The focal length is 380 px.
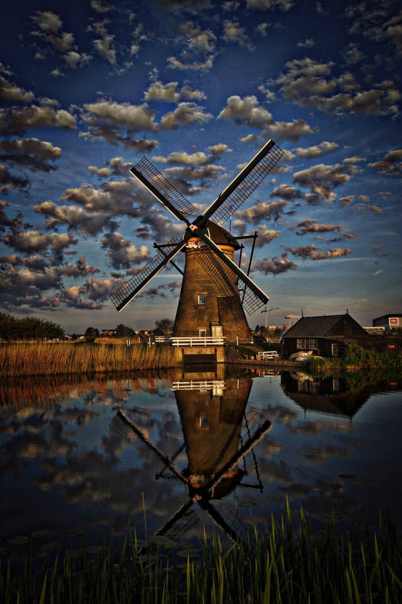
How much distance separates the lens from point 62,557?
371 cm

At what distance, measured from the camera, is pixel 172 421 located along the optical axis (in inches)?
378

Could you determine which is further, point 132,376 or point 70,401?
point 132,376

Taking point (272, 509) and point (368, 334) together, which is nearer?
point (272, 509)

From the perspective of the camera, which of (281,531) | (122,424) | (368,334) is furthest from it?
(368,334)

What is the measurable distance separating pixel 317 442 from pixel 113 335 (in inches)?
2276

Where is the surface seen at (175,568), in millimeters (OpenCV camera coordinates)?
(-232, 2377, 3430)

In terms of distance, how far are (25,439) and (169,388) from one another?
7459 mm

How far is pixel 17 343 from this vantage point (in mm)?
18953

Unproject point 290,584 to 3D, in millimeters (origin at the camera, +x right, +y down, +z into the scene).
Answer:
(618, 1942, 2646)

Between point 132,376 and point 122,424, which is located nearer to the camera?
point 122,424

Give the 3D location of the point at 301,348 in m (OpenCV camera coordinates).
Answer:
(7.19, 3.29, 27.38)

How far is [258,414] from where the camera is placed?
10086 millimetres

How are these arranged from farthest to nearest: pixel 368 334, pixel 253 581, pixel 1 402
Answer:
pixel 368 334
pixel 1 402
pixel 253 581

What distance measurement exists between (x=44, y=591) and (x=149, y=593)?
0.70 m

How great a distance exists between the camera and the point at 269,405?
1144 centimetres

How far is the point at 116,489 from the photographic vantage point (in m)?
5.38

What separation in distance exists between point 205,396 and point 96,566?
10.1m

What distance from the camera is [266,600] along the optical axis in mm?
2316

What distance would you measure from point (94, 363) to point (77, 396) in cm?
674

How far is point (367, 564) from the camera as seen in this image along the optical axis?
2977 mm

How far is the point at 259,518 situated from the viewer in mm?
4383

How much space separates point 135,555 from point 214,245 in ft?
71.9
